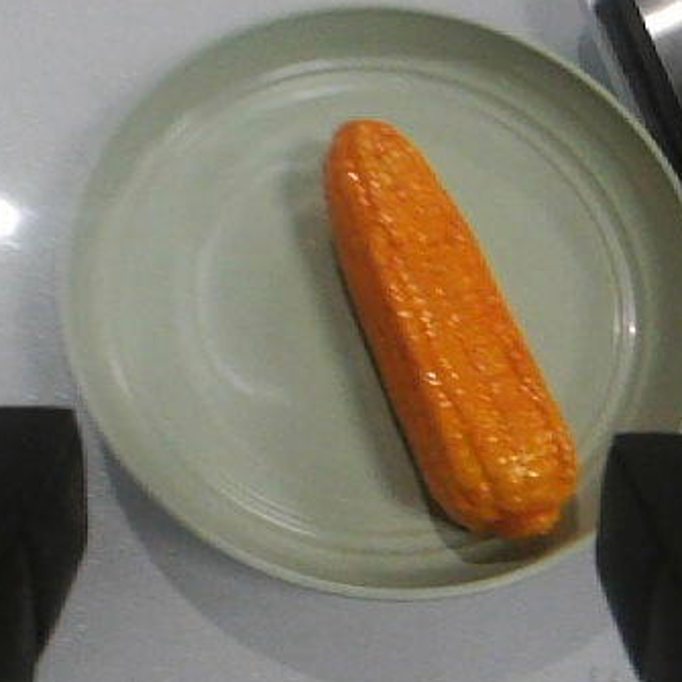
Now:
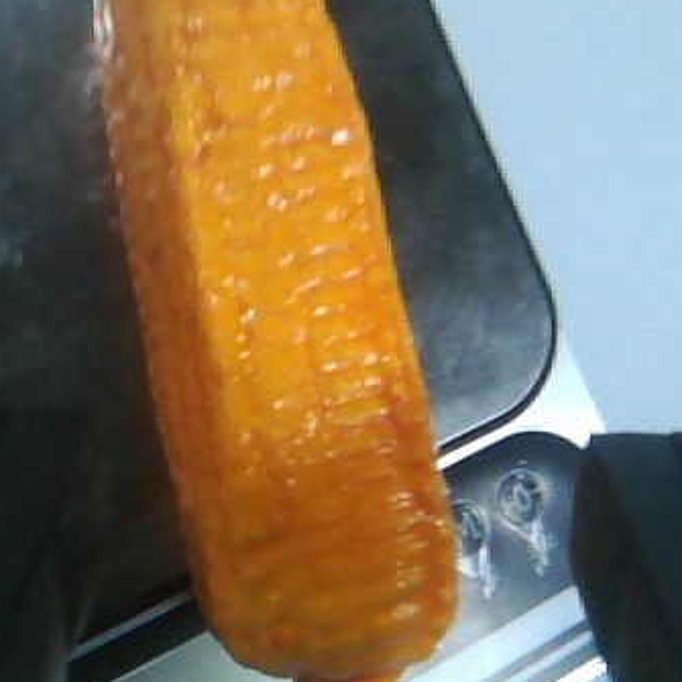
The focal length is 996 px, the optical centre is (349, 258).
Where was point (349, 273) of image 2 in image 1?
moved
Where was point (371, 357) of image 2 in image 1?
moved
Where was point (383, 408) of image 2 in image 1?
moved
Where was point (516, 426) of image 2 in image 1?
out of view
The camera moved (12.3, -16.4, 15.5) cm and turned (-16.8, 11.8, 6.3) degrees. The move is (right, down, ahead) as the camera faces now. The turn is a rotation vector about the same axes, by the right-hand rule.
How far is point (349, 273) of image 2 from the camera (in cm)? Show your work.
Same point in image 1: it moved, so can't triangulate
Estimated depth: about 14.5 cm
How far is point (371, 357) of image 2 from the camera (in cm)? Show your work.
Same point in image 1: it moved, so can't triangulate
Estimated depth: about 14.4 cm
